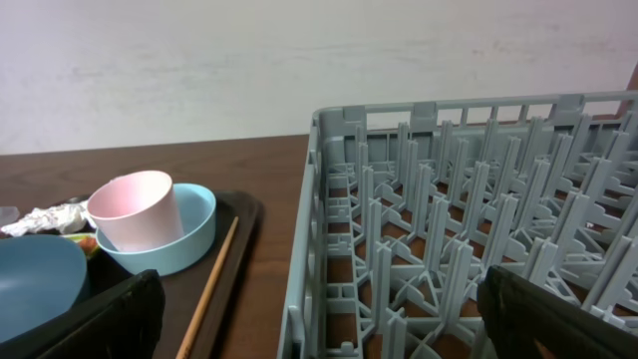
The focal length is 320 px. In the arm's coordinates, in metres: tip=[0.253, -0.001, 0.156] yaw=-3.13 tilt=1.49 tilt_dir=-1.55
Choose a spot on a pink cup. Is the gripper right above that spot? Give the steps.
Pink cup: pixel (154, 229)
Spot straight below the gripper: below the picture
Error right in the picture ≈ -0.157 m
Error up in the picture ≈ 0.164 m
Picture right, in the arm's axes = (cos(yaw), sin(yaw)) = (cos(-3.13), sin(-3.13)) = (-1.000, -0.012)
Picture up, in the arm's axes = (-sin(yaw), cos(yaw)) = (0.012, -1.000)
Move = error right × picture right + error up × picture up = -0.157 × (-1.000, -0.012) + 0.164 × (0.012, -1.000) = (0.159, -0.162) m
Goal = tip + move = (0.253, -0.001) + (0.159, -0.162) = (0.412, -0.163) m
Length of the move = √(0.159² + (-0.162)²) = 0.227 m
Lined up (within 0.02 m)? 0.227 ≥ 0.02, so no
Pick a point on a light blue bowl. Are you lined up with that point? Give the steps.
Light blue bowl: pixel (169, 258)
Spot straight below the gripper: below the picture
Error right in the picture ≈ -0.155 m
Error up in the picture ≈ 0.165 m
Picture right, in the arm's axes = (cos(yaw), sin(yaw)) = (cos(-3.13), sin(-3.13)) = (-1.000, -0.012)
Picture up, in the arm's axes = (-sin(yaw), cos(yaw)) = (0.012, -1.000)
Move = error right × picture right + error up × picture up = -0.155 × (-1.000, -0.012) + 0.165 × (0.012, -1.000) = (0.157, -0.163) m
Goal = tip + move = (0.253, -0.001) + (0.157, -0.163) = (0.410, -0.164) m
Length of the move = √(0.157² + (-0.163)²) = 0.226 m
Lined up (within 0.02 m)? 0.226 ≥ 0.02, so no
